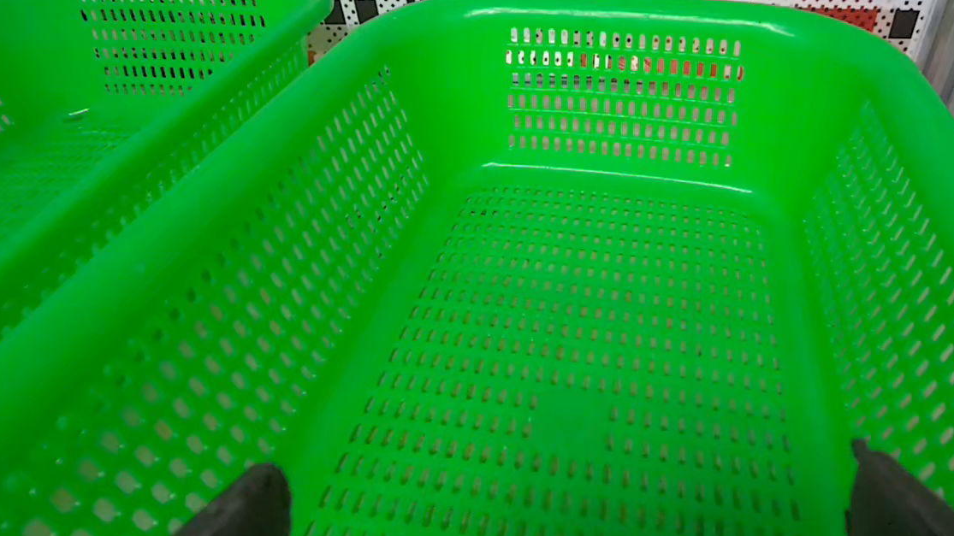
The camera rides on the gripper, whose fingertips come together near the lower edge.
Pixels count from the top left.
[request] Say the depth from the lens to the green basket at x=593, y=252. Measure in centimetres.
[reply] 30.1
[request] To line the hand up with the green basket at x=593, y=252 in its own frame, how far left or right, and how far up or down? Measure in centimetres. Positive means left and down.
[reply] (-1.4, 7.7)
